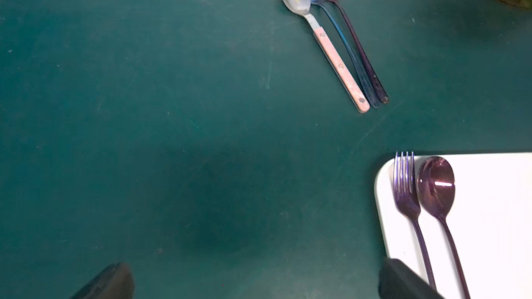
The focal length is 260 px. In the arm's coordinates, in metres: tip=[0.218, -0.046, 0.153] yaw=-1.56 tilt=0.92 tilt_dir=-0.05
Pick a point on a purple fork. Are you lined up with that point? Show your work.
Purple fork: at (407, 200)
Going straight down, the gripper lands at: (244, 252)
Gap right in the picture ~ 0.154 m
Gap up in the picture ~ 0.041 m
Picture right, in the arm's axes = (cos(yaw), sin(yaw)) = (cos(-1.56), sin(-1.56)) = (0.011, -1.000)
Picture up, in the arm's axes = (-sin(yaw), cos(yaw)) = (1.000, 0.011)
Move = gap right * picture right + gap up * picture up = 0.154 * (0.011, -1.000) + 0.041 * (1.000, 0.011) = (0.043, -0.154) m
New position = tip + move = (0.218, -0.046) + (0.043, -0.154) = (0.261, -0.200) m
Length of the move = sqrt(0.043**2 + (-0.154)**2) = 0.160 m
Lined up (within 0.02 m)? 0.160 >= 0.02, so no
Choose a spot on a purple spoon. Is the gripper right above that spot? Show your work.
Purple spoon: at (436, 183)
Going straight down, the gripper lands at: (244, 252)
Gap right in the picture ~ 0.179 m
Gap up in the picture ~ 0.054 m
Picture right, in the arm's axes = (cos(yaw), sin(yaw)) = (cos(-1.56), sin(-1.56)) = (0.011, -1.000)
Picture up, in the arm's axes = (-sin(yaw), cos(yaw)) = (1.000, 0.011)
Move = gap right * picture right + gap up * picture up = 0.179 * (0.011, -1.000) + 0.054 * (1.000, 0.011) = (0.056, -0.178) m
New position = tip + move = (0.218, -0.046) + (0.056, -0.178) = (0.274, -0.224) m
Length of the move = sqrt(0.056**2 + (-0.178)**2) = 0.187 m
Lined up (within 0.02 m)? 0.187 >= 0.02, so no
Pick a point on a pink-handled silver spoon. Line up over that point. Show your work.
Pink-handled silver spoon: at (321, 33)
Going straight down, the gripper lands at: (244, 252)
Gap right in the picture ~ 0.090 m
Gap up in the picture ~ 0.225 m
Picture right, in the arm's axes = (cos(yaw), sin(yaw)) = (cos(-1.56), sin(-1.56)) = (0.011, -1.000)
Picture up, in the arm's axes = (-sin(yaw), cos(yaw)) = (1.000, 0.011)
Move = gap right * picture right + gap up * picture up = 0.090 * (0.011, -1.000) + 0.225 * (1.000, 0.011) = (0.226, -0.088) m
New position = tip + move = (0.218, -0.046) + (0.226, -0.088) = (0.444, -0.134) m
Length of the move = sqrt(0.226**2 + (-0.088)**2) = 0.243 m
Lined up to begin with (within 0.02 m)? 0.243 >= 0.02, so no
